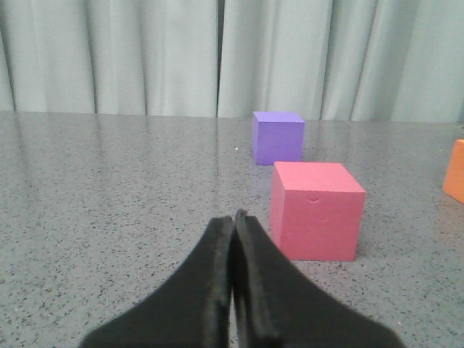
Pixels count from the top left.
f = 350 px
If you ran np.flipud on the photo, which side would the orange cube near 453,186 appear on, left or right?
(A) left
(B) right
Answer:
B
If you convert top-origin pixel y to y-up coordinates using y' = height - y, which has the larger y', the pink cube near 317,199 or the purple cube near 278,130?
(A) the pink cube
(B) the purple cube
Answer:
B
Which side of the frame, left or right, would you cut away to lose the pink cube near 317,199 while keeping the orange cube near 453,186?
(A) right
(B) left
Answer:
B
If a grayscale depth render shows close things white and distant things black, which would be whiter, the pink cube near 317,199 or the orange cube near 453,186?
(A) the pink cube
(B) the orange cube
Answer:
A
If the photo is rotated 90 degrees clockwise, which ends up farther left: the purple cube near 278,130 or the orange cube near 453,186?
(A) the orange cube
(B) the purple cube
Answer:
A
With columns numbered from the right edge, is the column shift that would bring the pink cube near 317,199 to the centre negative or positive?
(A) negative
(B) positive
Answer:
B
